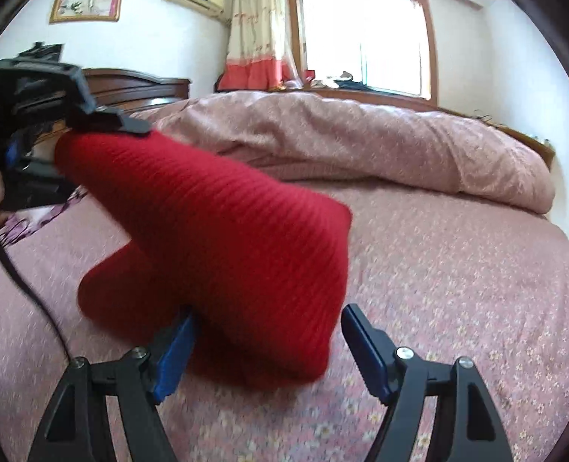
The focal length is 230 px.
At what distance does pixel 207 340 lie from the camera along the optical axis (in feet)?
0.499

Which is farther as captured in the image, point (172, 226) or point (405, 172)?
point (405, 172)

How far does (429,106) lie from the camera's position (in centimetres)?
157.1

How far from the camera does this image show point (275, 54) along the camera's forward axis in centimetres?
177.8

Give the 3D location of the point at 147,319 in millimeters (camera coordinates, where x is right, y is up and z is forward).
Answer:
(-107, -68, 148)

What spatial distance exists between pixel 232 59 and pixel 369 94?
56.34 inches

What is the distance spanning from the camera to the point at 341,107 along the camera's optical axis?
1.258 ft

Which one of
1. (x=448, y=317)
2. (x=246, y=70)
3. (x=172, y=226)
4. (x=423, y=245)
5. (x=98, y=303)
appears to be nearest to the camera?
(x=172, y=226)

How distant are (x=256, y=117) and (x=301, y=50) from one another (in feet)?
7.824

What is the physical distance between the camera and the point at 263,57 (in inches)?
71.79

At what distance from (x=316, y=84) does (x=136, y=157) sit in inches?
89.58

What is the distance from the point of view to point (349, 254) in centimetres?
25.4

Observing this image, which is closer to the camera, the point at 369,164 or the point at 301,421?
the point at 301,421

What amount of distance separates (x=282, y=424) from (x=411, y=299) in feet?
0.521

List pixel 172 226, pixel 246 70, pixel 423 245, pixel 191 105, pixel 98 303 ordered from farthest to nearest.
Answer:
pixel 246 70, pixel 191 105, pixel 423 245, pixel 98 303, pixel 172 226

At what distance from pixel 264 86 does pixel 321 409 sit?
2.418m

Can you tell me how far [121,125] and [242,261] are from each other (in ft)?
0.375

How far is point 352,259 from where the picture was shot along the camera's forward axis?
247mm

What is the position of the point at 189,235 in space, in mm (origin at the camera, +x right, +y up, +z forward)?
(-41, -2, 95)

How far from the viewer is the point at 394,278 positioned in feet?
0.713

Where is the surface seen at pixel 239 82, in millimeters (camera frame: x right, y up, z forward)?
(-426, 1538, 1974)

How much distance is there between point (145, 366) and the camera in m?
0.060
